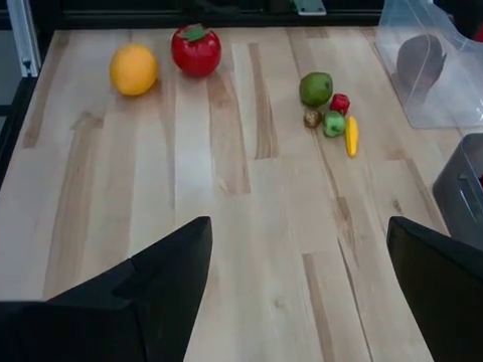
If the small mushroom @ <313, 117> were turned to face away from the orange @ <134, 63>, which way would it face in the image, right or left? Return JSON.
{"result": "right"}

In image coordinates where x increases rightward, what sign, negative or positive, does the horizontal displacement from the small mushroom @ <313, 117> to the orange @ <134, 63> have? Return JSON.
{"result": "negative"}

